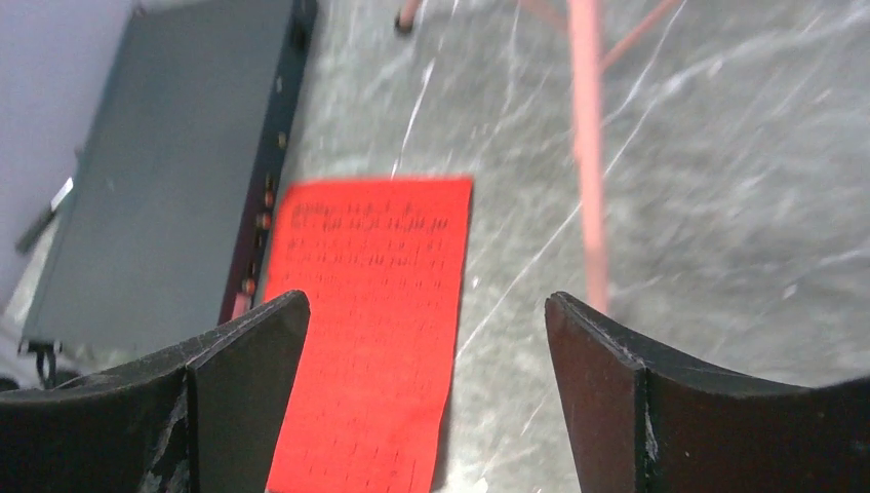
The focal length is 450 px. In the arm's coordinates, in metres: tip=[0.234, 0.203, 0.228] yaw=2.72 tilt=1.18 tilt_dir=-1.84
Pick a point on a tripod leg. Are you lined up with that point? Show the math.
Tripod leg: pixel (587, 135)
Spot straight below the gripper: (541, 343)
Gap right in the image ≈ 0.054 m
Gap up in the image ≈ 0.103 m
Image right, in the arm's axes = (cos(yaw), sin(yaw)) = (cos(2.72), sin(2.72)) = (-0.912, 0.409)
Image up, in the arm's axes = (-sin(yaw), cos(yaw)) = (-0.409, -0.912)
Move = gap right × image right + gap up × image up = 0.054 × (-0.912, 0.409) + 0.103 × (-0.409, -0.912) = (-0.091, -0.072) m
Goal = tip + move = (0.234, 0.203) + (-0.091, -0.072) = (0.143, 0.131) m
Distance to move = √((-0.091)² + (-0.072)²) = 0.116 m
Lined up (within 0.02 m)? 0.116 ≥ 0.02, so no
